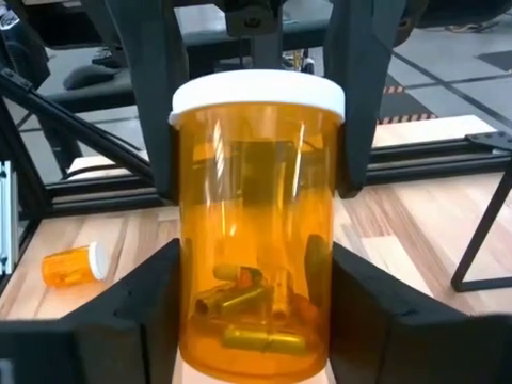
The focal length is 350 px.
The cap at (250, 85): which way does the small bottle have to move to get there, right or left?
right

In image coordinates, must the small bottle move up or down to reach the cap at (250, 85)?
up

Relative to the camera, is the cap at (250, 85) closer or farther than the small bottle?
closer

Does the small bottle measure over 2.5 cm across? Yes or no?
yes

